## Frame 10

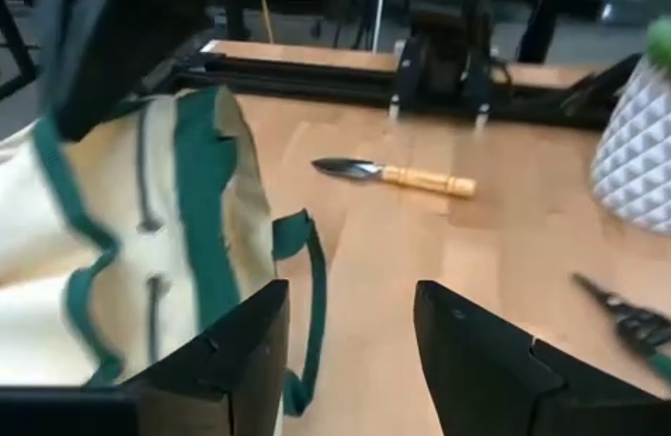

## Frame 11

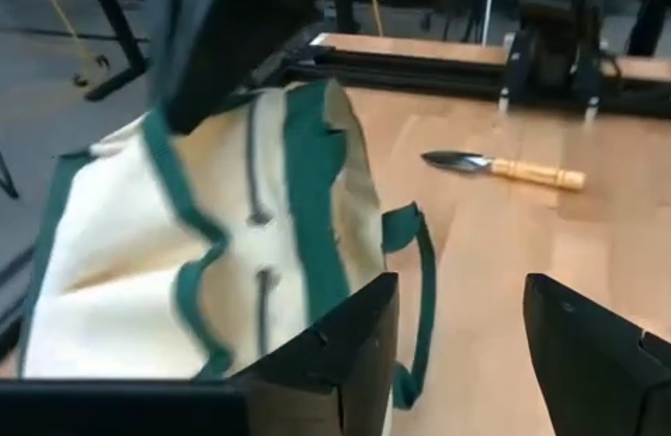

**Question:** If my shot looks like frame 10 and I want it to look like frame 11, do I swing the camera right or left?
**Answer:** Left.

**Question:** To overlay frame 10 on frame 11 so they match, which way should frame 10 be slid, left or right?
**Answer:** Right.

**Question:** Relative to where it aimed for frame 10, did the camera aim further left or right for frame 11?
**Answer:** Left.

